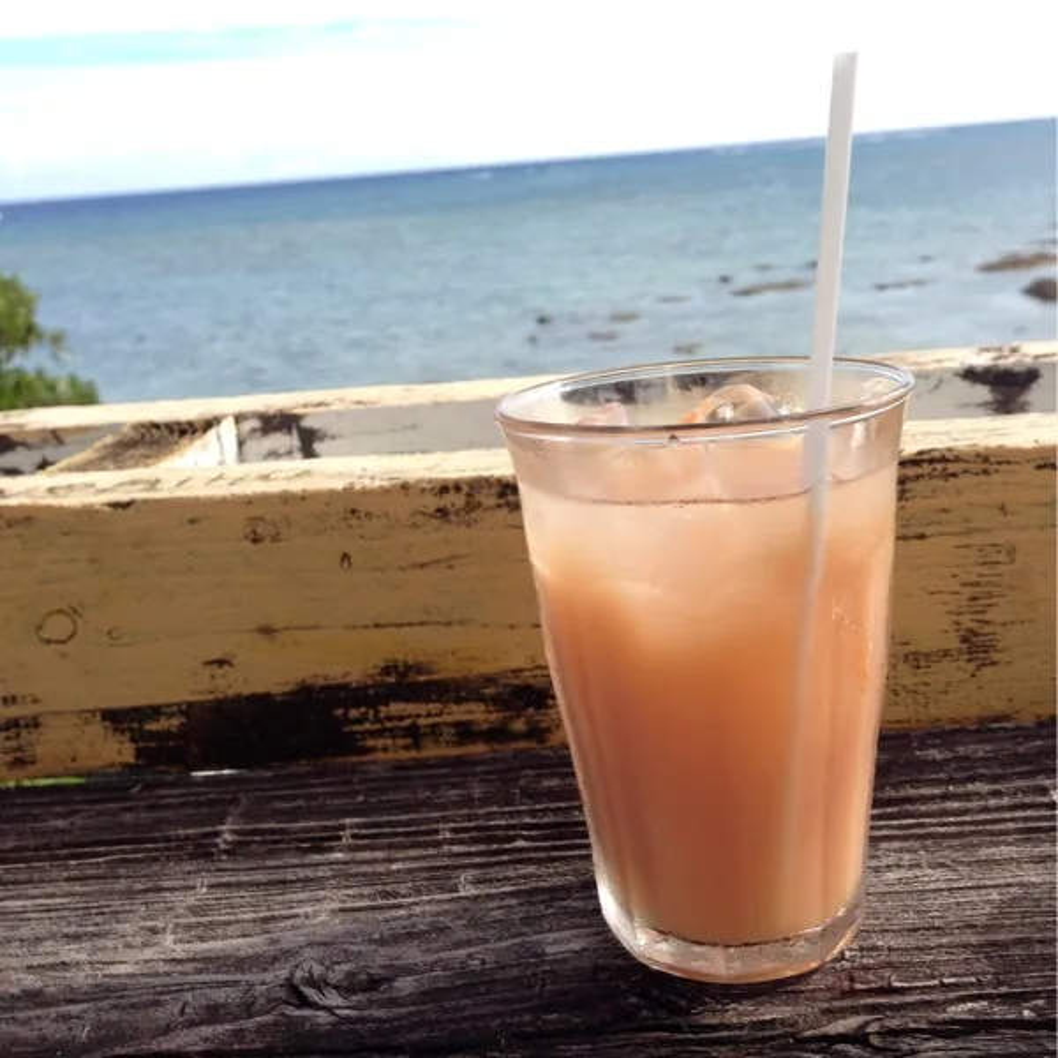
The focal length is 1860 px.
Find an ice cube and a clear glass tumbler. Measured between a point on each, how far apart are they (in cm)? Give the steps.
Ice cube: at (734, 406), depth ≈ 41.0 cm
Clear glass tumbler: at (720, 644), depth ≈ 40.3 cm
Gap across the image ≈ 5.2 cm
Depth gap = 41.0 - 40.3 = 0.7 cm
Distance = √(gap across the image² + depth gap²) = √(5.2² + 0.7²) = 5.2 cm
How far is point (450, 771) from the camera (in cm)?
50.1
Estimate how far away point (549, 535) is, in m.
0.417
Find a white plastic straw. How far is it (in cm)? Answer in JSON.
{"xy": [820, 429], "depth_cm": 38.6}
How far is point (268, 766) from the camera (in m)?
0.514
